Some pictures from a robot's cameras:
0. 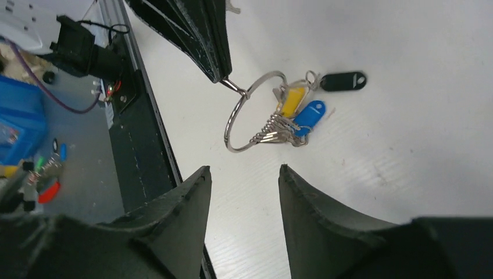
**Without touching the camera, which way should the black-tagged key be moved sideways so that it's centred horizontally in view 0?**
left

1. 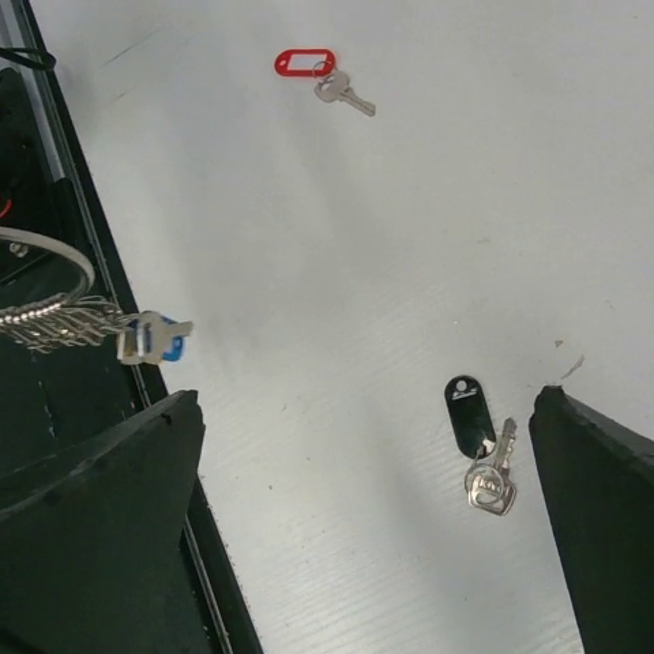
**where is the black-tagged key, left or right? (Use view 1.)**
right

